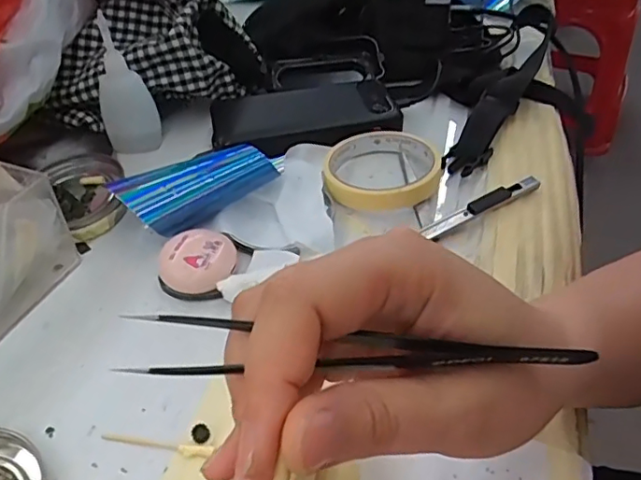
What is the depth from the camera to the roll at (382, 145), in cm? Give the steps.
Edge pixels: (322, 171), (442, 171)
Actual span across the line of sight ≈ 9.2 cm
Span in the image = 442 − 322 = 120 px
Focal length ≈ 560 px
Distance = focal length × actual span ÷ span in the image = 560 × 9.2 ÷ 120 = 42.9 cm
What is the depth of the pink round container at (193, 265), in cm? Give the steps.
Edge pixels: (159, 261), (237, 261)
Actual span across the line of sight ≈ 5.0 cm
Span in the image = 237 − 159 = 78 px
Distance = focal length × actual span ÷ span in the image = 560 × 5.0 ÷ 78 = 35.9 cm
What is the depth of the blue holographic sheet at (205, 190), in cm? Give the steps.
Edge pixels: (124, 205), (283, 157)
Actual span across the line of sight ≈ 11.6 cm
Span in the image = √((283 − 124)² + (205 − 157)²) = 166 px
Distance = focal length × actual span ÷ span in the image = 560 × 11.6 ÷ 166 = 39.1 cm
